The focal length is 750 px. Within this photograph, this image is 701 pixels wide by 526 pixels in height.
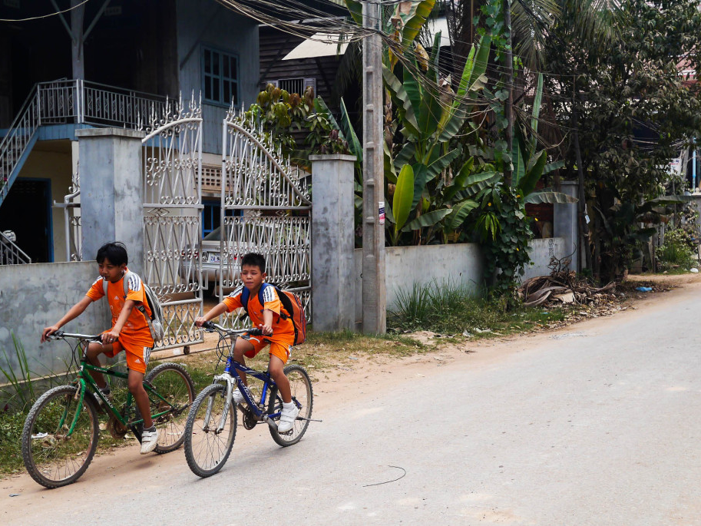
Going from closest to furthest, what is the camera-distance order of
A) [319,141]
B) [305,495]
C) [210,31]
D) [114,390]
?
[305,495] < [114,390] < [319,141] < [210,31]

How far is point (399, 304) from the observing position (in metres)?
12.5

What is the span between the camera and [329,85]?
76.9 feet

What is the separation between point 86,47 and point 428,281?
10644mm

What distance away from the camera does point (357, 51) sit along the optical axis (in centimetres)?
1995

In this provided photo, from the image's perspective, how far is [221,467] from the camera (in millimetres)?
5278

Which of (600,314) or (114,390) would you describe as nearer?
(114,390)

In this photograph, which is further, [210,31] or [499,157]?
[210,31]

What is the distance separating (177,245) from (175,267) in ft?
0.91

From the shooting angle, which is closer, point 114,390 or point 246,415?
point 246,415

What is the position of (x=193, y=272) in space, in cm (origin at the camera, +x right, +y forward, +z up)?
(-187, 891, -11)

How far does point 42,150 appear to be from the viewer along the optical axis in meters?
16.2

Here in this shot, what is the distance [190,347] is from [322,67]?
15.6m

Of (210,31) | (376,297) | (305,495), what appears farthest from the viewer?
(210,31)

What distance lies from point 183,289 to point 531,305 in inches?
332

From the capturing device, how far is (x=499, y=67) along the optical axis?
1549 centimetres

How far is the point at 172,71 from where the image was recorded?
55.8 feet

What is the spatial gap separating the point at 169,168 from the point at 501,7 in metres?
9.14

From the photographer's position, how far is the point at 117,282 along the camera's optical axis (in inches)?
219

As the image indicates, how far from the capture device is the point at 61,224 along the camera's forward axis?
16.9 meters

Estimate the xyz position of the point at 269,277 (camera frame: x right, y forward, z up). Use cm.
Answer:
(-112, 1034, -20)

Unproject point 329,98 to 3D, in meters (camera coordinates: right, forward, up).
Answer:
(-0.67, 23.23, 5.12)

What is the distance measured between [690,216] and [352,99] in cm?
1296
